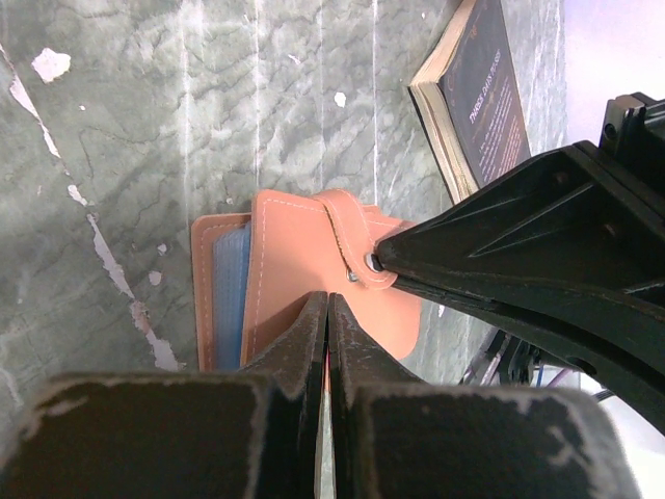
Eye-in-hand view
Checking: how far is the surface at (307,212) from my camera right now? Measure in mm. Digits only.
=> 145
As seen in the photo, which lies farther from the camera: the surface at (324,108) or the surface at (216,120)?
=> surface at (324,108)
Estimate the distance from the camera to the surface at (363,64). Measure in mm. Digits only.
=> 192
